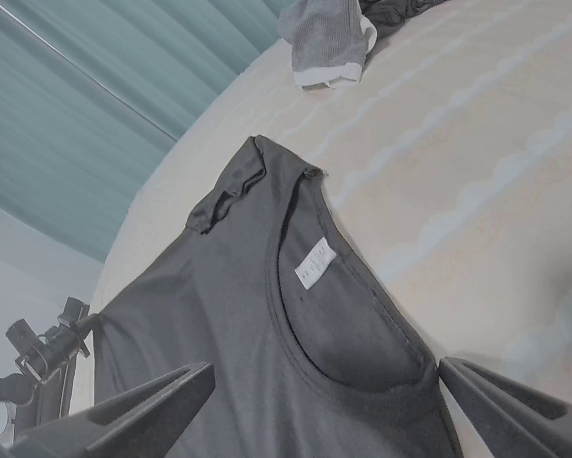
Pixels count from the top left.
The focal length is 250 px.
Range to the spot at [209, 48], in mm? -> Looks like 1254 millimeters.
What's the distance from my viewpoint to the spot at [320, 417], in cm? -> Looks like 10.9 centimeters.
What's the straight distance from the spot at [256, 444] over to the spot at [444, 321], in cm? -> My estimate is 13.7 centimeters.
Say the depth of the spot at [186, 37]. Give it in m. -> About 1.187 meters.
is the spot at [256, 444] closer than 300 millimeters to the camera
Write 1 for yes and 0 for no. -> 1
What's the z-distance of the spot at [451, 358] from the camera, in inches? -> Depth: 3.1 inches.
